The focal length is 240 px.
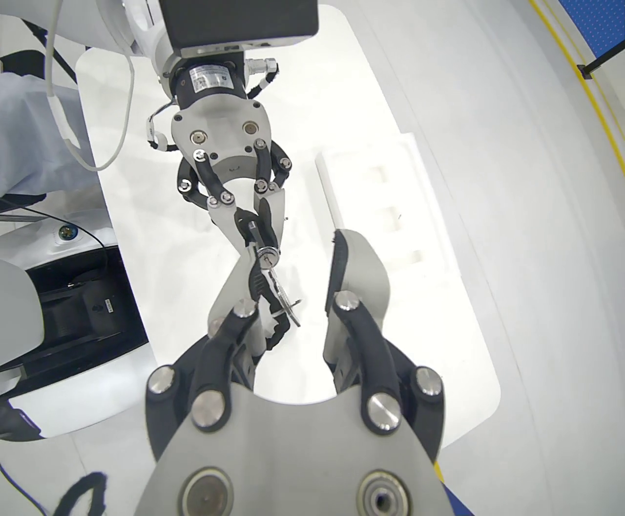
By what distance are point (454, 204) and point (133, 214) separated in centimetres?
142.2

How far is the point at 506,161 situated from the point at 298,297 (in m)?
1.700

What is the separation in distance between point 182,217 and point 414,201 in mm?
446

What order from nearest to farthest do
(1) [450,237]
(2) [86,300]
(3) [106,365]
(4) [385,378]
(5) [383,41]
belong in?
(4) [385,378]
(3) [106,365]
(2) [86,300]
(1) [450,237]
(5) [383,41]

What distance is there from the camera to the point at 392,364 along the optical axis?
6.6 cm

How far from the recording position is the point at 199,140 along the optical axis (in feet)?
0.556

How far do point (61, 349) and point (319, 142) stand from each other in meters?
0.877

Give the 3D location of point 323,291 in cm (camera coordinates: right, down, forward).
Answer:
(3.4, 8.4, 44.0)

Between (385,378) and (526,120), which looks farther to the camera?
(526,120)

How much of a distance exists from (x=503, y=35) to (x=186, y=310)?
2713mm

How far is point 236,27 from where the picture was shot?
0.308 feet

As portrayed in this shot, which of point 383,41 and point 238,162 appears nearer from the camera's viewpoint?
point 238,162

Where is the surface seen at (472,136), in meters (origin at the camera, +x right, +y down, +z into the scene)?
(1.019, -0.677, 1.347)

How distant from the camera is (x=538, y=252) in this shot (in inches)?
50.81

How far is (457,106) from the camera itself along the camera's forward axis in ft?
4.481

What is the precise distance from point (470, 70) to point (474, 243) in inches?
47.01

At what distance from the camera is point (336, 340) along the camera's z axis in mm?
83

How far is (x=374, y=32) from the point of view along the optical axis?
1359 millimetres

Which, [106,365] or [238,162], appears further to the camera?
[106,365]

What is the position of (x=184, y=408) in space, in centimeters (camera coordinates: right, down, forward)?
(-3.4, 4.5, 6.2)

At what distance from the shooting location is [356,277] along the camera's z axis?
0.096m

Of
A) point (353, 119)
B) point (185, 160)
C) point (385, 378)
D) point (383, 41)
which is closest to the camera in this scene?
point (385, 378)

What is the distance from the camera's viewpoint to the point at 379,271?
0.319 ft
